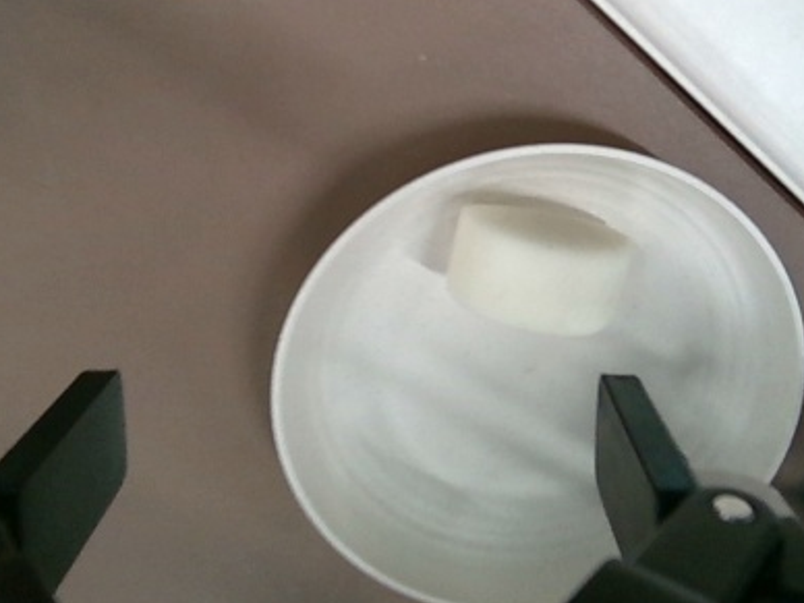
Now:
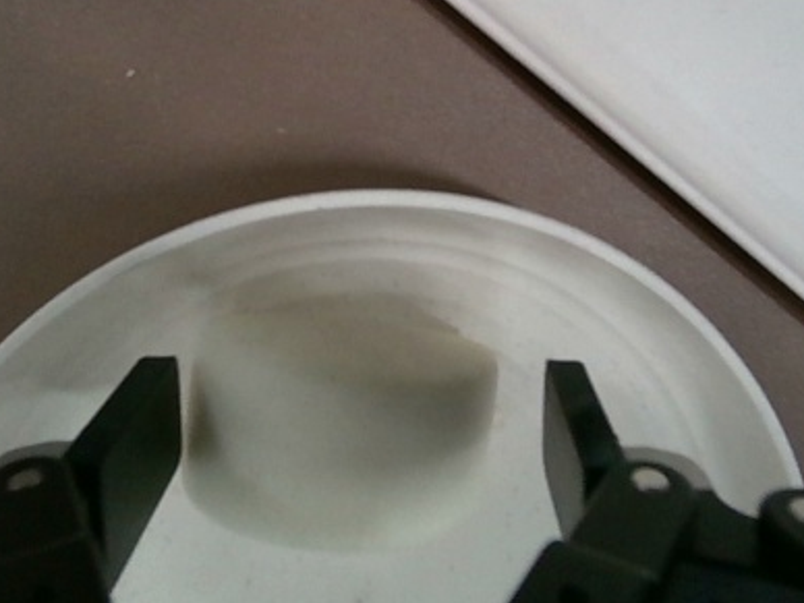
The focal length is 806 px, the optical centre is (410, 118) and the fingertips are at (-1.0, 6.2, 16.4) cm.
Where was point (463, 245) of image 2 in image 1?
[616, 174]
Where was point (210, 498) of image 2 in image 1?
[459, 296]
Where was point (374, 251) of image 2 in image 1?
[560, 173]
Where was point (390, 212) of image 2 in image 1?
[577, 156]
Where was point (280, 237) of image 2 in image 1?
[507, 164]
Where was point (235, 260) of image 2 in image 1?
[479, 175]
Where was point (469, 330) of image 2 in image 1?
[611, 222]
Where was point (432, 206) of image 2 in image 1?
[603, 155]
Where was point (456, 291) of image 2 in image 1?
[607, 199]
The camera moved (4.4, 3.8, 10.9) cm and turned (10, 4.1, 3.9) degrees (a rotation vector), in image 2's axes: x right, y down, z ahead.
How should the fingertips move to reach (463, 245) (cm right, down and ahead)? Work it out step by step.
Same point in image 1: (616, 174)
Lens distortion: small
Without the rotation = (616, 174) rotated by (-10, -4.1, -3.9) degrees = (568, 304)
Parallax in x = 568 − 463 = 105 px
Pixels from centre = 568 − 410 = 158 px
Depth = (focal length × move right − pixels from centre × move ahead) ÷ parallax = (806 × 4.4 − 158 × 10.9) ÷ 105 = (3546.4 − 1722.2) ÷ 105 = 1824.2 ÷ 105 = 17.4 cm
Right of the camera = (x − centre x) × depth ÷ focal length = (463 − 410) × 17.4 ÷ 806 = 1.1 cm
Down from the camera = (y − centre y) × depth ÷ focal length = (245 − 118) × 17.4 ÷ 806 = 2.7 cm
From the fingertips = (right, down, depth) − fingertips = (1.1, 2.7, 17.4) − (-1.0, 6.2, 16.4) = (2.1, -3.5, 1.0) cm
Between the fingers? no
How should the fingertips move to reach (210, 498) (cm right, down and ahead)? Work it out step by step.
Same point in image 1: (459, 296)
Lens distortion: small
Without the rotation = (459, 296) rotated by (-10, -4.1, -3.9) degrees = (420, 448)
Parallax in x = 420 − 210 = 210 px
Pixels from centre = 420 − 410 = 10 px
Depth = (focal length × move right − pixels from centre × move ahead) ÷ parallax = (806 × 4.4 − 10 × 10.9) ÷ 210 = (3546.4 − 109) ÷ 210 = 3437.4 ÷ 210 = 16.4 cm
Right of the camera = (x − centre x) × depth ÷ focal length = (210 − 410) × 16.4 ÷ 806 = -4.1 cm
Down from the camera = (y − centre y) × depth ÷ focal length = (498 − 118) × 16.4 ÷ 806 = 7.7 cm
From the fingertips = (right, down, depth) − fingertips = (-4.1, 7.7, 16.4) − (-1.0, 6.2, 16.4) = (-3.1, 1.5, 0.0) cm
Between the fingers? maybe
